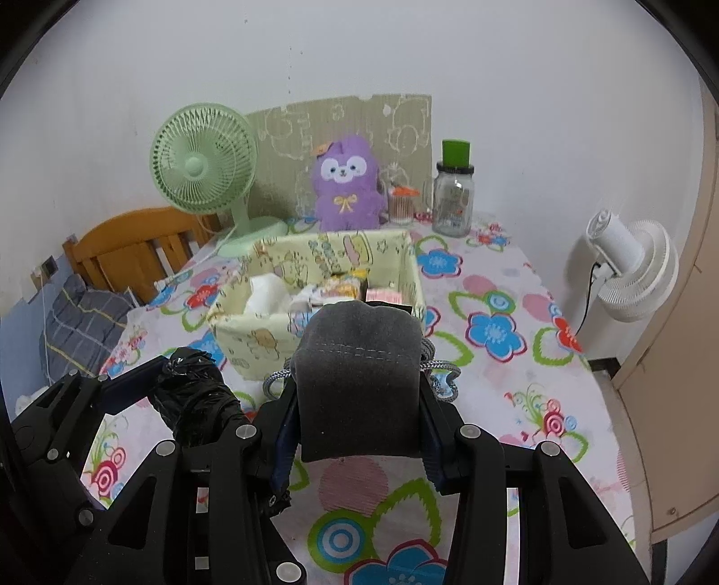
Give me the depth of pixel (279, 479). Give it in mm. 67 millimeters from the camera.
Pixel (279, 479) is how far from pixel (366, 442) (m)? approx 0.034 meters
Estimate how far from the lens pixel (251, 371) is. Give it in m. Roughly 0.267 meters from the viewpoint.
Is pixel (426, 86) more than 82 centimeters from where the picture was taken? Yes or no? no
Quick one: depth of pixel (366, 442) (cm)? That's 8.9 centimeters.
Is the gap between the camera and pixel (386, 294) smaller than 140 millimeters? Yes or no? no
